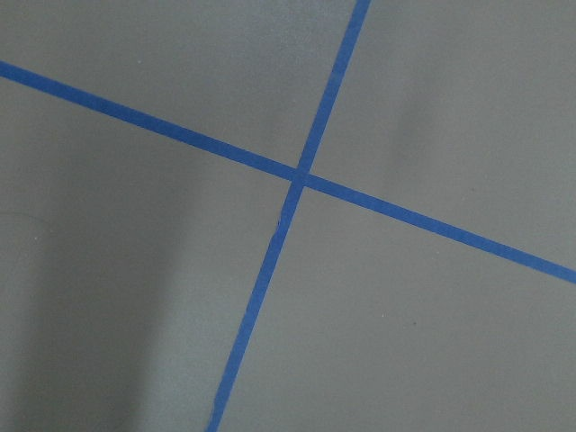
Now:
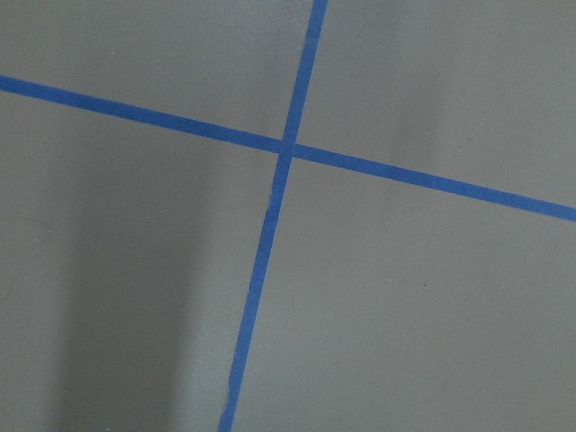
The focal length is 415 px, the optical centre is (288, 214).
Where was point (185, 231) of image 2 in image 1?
[190, 247]
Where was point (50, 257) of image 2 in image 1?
[49, 259]
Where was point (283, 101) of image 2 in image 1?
[302, 131]
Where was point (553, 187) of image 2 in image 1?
[544, 243]
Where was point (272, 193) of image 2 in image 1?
[280, 218]
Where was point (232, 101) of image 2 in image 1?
[252, 124]
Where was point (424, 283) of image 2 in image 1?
[414, 322]
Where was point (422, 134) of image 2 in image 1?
[430, 179]
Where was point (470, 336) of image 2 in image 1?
[451, 376]
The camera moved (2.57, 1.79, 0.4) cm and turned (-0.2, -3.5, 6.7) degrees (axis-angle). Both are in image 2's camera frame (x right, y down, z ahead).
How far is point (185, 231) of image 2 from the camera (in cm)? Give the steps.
Match in image 1: (190, 247)
Lens distortion: small
Corrected for the turn = (190, 247) rotated by (0.2, 3.5, -6.7) degrees = (221, 255)
Parallax in x = 221 − 185 = 36 px
Pixels from centre = 221 − 288 = -67 px
Depth = (focal length × move right − pixels from centre × move ahead) ÷ parallax = (415 × 2.57 − (-67) × 0.4) ÷ 36 = (1066.55 − (-26.8)) ÷ 36 = 1093.35 ÷ 36 = 30.4 cm
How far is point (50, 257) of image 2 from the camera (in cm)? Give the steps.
Match in image 1: (49, 259)
Lens distortion: small
Corrected for the turn = (49, 259) rotated by (0.2, 3.5, -6.7) degrees = (88, 281)
Parallax in x = 88 − 50 = 38 px
Pixels from centre = 88 − 288 = -200 px
Depth = (focal length × move right − pixels from centre × move ahead) ÷ parallax = (415 × 2.57 − (-200) × 0.4) ÷ 38 = (1066.55 − (-80)) ÷ 38 = 1146.55 ÷ 38 = 30.2 cm
